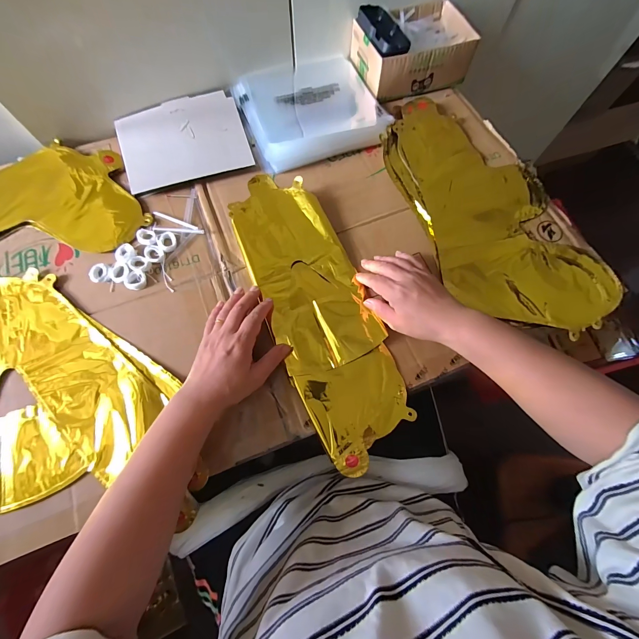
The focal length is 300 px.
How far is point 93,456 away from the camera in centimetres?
35.1

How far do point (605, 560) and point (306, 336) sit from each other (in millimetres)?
331

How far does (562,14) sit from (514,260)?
4.278ft

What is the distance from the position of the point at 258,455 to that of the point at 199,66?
2.288 ft

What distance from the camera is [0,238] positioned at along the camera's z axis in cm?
45.4

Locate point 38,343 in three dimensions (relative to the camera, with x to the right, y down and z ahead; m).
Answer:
(-0.369, 0.032, 0.400)

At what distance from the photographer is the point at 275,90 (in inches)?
22.31

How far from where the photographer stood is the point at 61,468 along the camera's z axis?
1.144 feet

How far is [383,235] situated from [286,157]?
0.203m

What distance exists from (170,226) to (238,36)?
1.368 ft

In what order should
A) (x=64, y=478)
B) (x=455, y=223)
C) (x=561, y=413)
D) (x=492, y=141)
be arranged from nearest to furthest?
1. (x=561, y=413)
2. (x=64, y=478)
3. (x=455, y=223)
4. (x=492, y=141)

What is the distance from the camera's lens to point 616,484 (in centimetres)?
24.9

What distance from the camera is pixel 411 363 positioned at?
1.310 feet

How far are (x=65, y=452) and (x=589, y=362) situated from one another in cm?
102.6

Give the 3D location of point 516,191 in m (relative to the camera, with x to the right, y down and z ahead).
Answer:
(0.317, -0.206, 0.489)

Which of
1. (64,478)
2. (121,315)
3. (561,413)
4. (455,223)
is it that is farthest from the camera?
(455,223)

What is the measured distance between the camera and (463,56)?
52.8cm

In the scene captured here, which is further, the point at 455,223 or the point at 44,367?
the point at 455,223

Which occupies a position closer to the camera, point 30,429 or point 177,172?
point 30,429

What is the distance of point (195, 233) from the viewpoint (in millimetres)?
451

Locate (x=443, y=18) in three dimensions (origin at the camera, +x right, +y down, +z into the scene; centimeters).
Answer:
(23.2, -56.1, 56.6)

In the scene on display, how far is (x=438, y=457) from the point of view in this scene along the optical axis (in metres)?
0.470

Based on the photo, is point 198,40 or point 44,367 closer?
point 44,367
